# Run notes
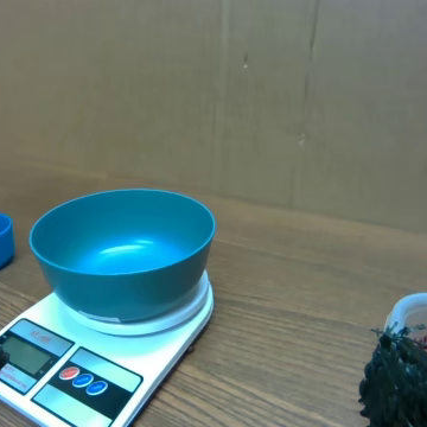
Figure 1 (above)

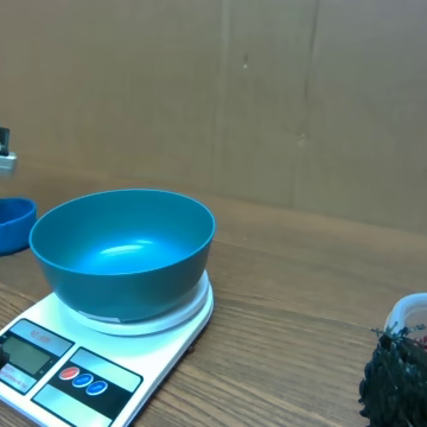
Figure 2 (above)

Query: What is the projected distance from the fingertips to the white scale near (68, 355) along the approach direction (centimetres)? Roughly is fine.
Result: Moving straight along its axis, the tool tip reaches the level of the white scale near (68, 355) after 17 centimeters.
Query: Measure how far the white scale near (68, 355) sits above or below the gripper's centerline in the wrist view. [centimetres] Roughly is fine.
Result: In the end effector frame, the vertical misalignment between the approach axis and the white scale near (68, 355) is 17 centimeters down.
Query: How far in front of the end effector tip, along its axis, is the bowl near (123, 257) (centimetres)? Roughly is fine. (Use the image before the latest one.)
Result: The axial distance from the jaws to the bowl near (123, 257) is 29 centimeters.
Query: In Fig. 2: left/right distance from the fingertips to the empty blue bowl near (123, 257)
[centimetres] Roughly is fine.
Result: Compared with the fingertips, the empty blue bowl near (123, 257) sits off to the side by 7 centimeters to the left.
